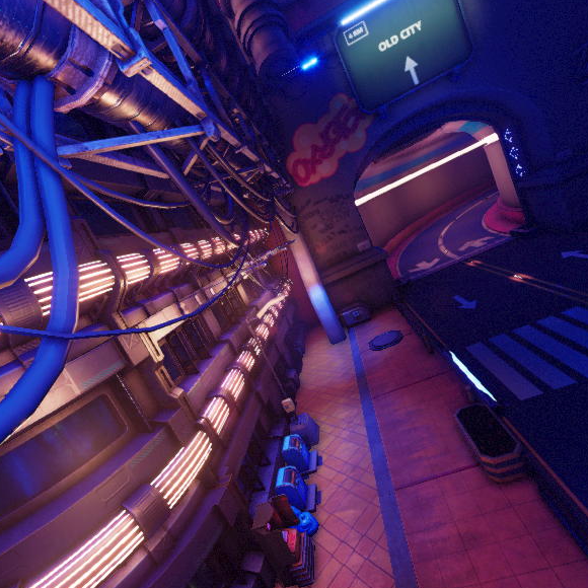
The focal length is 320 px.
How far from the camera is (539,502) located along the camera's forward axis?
24.9 feet

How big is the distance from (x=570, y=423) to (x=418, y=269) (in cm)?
2318

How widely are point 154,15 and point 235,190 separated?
5196 millimetres

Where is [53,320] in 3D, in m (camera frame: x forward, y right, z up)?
(2.60, -1.93, -0.22)

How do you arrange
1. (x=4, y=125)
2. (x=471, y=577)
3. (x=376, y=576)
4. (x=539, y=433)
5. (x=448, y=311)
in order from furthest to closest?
(x=448, y=311) → (x=539, y=433) → (x=376, y=576) → (x=471, y=577) → (x=4, y=125)

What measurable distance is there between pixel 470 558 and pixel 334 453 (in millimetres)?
5626

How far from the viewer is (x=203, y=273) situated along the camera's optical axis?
553 inches

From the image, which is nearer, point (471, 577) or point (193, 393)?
point (471, 577)

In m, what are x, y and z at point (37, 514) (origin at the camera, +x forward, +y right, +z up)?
(6.01, -4.77, -4.09)

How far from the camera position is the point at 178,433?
7599 millimetres

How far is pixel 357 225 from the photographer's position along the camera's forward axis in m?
24.3

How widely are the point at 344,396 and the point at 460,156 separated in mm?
59107

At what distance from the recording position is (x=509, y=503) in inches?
310

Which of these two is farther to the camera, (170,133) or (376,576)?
(376,576)

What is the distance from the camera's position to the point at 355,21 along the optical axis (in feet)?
68.2

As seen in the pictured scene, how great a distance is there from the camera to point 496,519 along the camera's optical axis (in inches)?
302

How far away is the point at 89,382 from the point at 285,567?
6.68 meters

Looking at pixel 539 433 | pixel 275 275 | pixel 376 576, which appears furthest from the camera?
pixel 275 275

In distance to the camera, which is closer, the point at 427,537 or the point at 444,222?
the point at 427,537

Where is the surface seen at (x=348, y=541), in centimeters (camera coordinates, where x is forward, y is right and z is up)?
(878, 147, -672)

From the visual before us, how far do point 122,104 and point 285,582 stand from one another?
1110 cm

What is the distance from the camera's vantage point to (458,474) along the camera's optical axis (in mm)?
9164

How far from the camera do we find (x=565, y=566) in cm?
635
